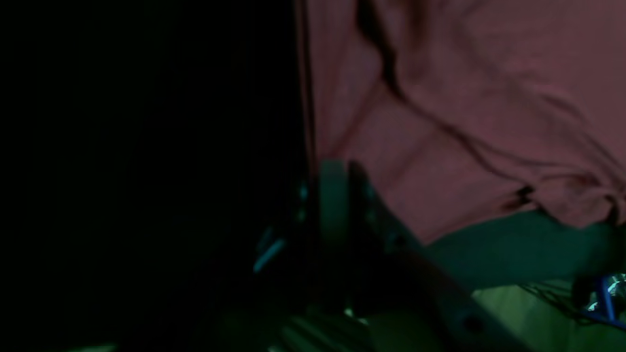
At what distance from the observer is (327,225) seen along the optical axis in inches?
3.93

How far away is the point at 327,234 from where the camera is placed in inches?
3.91

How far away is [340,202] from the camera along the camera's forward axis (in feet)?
0.333

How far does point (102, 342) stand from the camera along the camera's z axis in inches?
5.70

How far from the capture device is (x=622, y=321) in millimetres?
810

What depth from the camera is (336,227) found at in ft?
0.328
